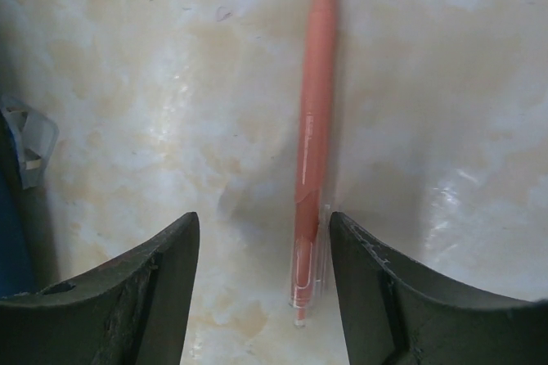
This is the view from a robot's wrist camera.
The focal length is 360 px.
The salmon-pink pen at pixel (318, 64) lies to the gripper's right.
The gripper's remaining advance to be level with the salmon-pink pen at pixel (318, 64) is 4.1 cm.
